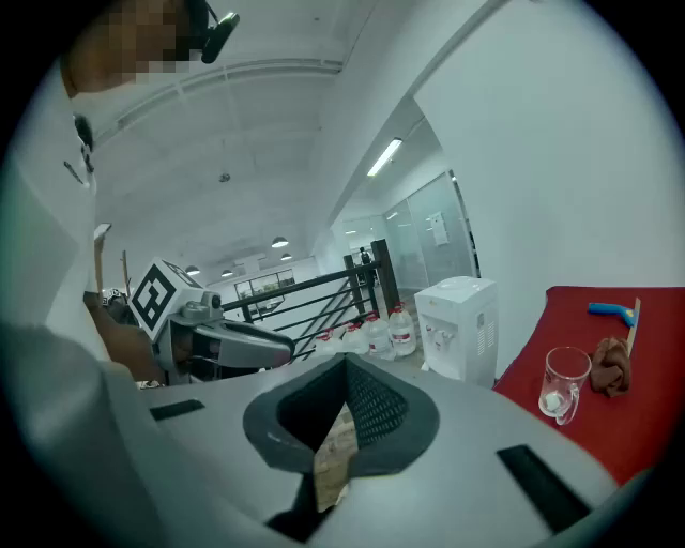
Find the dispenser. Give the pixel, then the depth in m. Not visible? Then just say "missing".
(457, 320), 0.54 m
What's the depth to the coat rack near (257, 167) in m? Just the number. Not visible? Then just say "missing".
missing
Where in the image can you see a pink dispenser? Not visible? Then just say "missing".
missing
